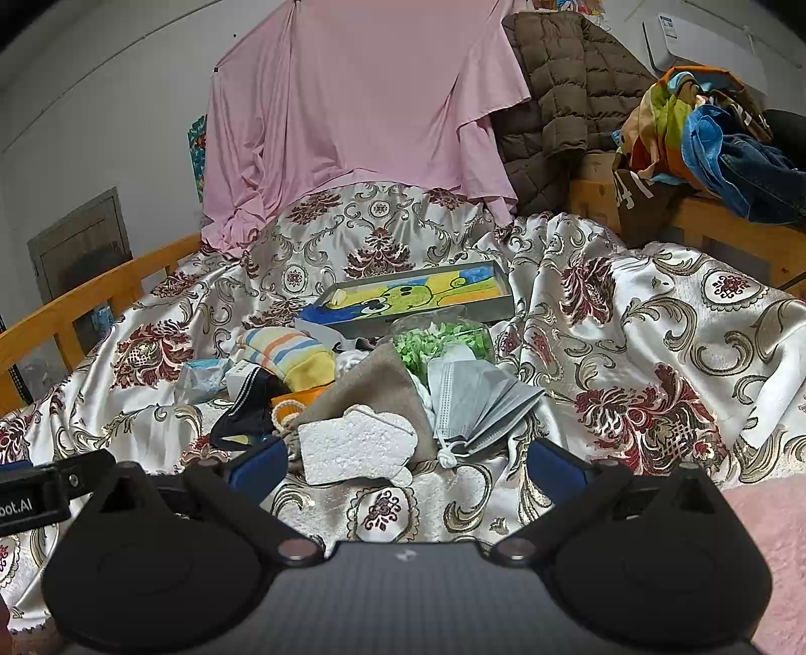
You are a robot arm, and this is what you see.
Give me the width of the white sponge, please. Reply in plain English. Close to 6.2 cm.
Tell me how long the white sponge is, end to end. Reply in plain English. It measures roughly 9.9 cm.
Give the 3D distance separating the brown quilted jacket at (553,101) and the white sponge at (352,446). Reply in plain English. Roughly 89.9 cm in a straight line.
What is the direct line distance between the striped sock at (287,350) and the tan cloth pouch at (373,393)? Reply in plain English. Straight line: 16.4 cm.
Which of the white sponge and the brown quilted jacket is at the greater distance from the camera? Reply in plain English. It would be the brown quilted jacket.
